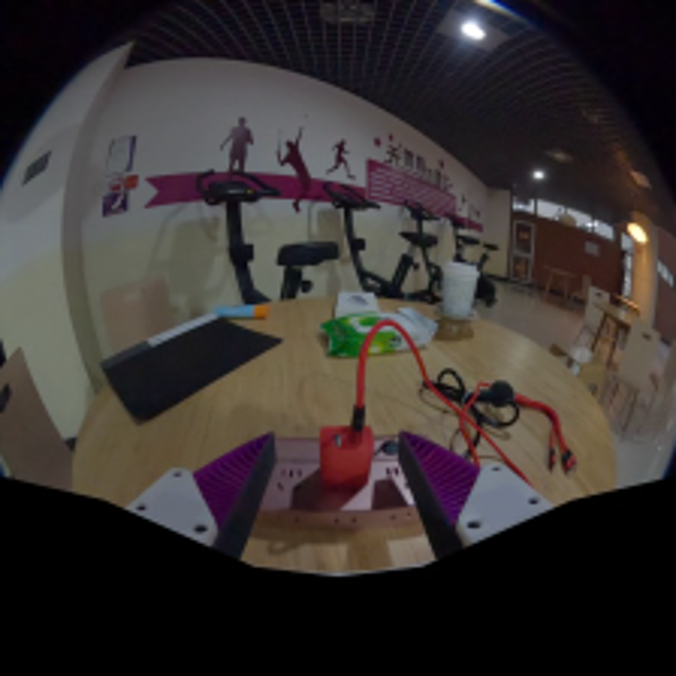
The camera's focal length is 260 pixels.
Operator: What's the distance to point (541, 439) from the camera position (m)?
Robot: 0.238 m.
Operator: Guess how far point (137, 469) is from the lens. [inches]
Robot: 7.4 in.
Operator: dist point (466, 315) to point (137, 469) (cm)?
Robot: 64.9 cm.
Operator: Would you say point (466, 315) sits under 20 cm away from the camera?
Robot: Nope.
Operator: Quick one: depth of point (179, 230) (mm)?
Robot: 1461 mm.
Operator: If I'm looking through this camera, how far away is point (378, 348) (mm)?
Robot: 457 mm.
